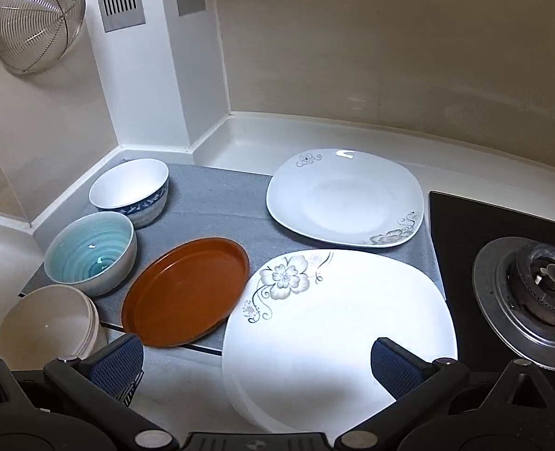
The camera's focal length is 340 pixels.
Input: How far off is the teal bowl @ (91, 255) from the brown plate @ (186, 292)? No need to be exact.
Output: 15 centimeters
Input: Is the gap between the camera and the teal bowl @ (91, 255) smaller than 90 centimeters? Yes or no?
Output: Yes
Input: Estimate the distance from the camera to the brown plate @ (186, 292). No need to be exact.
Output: 34 centimeters
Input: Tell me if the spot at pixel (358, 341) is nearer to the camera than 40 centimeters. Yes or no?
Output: Yes
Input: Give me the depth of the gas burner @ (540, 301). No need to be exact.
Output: 29 centimeters
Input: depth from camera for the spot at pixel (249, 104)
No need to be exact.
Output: 59 centimeters
